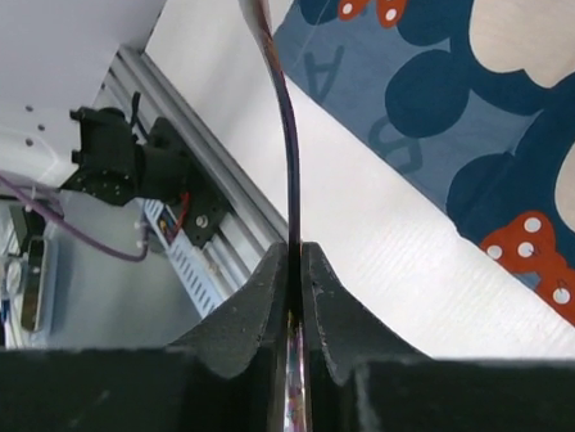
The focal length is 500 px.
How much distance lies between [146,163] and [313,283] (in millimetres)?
479

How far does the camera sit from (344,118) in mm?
444

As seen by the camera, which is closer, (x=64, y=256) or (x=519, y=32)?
(x=519, y=32)

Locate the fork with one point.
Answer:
(289, 127)

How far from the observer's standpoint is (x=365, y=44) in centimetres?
43.3

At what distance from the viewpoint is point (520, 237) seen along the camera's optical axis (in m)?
0.325

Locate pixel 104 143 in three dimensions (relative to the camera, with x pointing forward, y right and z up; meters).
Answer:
(0.511, -0.184, 0.074)

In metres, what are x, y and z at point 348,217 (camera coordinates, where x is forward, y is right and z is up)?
(0.434, 0.053, -0.001)

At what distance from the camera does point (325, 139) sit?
46.0cm

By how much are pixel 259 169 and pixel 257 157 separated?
0.013 meters

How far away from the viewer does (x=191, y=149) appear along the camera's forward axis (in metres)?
0.604

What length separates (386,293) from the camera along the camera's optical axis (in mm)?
400

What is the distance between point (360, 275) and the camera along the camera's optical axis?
42.0 cm

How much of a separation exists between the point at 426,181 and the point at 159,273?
0.380 meters

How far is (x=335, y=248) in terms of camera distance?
0.442 m

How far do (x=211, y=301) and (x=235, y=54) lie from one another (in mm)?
278

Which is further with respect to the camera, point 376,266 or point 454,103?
point 376,266

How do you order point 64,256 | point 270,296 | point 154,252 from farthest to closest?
point 64,256
point 154,252
point 270,296
